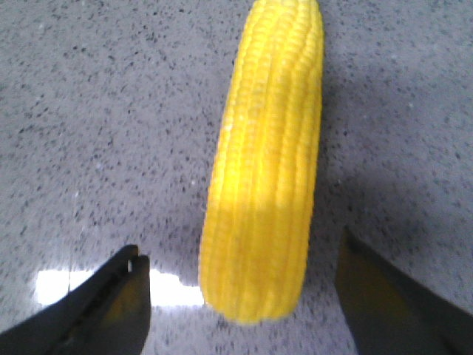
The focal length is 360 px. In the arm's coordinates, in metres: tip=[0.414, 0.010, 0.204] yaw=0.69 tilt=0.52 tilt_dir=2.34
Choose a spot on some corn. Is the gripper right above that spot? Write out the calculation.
Corn: at (260, 203)
Spot straight below the gripper: (247, 257)
Offset right in the picture: about 0.007 m
Offset up in the picture: about 0.024 m
Picture right, in the arm's axes = (cos(yaw), sin(yaw)) = (cos(0.69), sin(0.69)) = (0.771, 0.637)
Picture up, in the arm's axes = (-sin(yaw), cos(yaw)) = (-0.637, 0.771)
Move = offset right * picture right + offset up * picture up = 0.007 * (0.771, 0.637) + 0.024 * (-0.637, 0.771) = (-0.010, 0.023) m
Goal = tip + move = (0.414, 0.010) + (-0.010, 0.023) = (0.404, 0.033) m
Distance to move = sqrt((-0.010)^2 + 0.023^2) = 0.025 m
Lined up (within 0.02 m)? 0.025 >= 0.02, so no
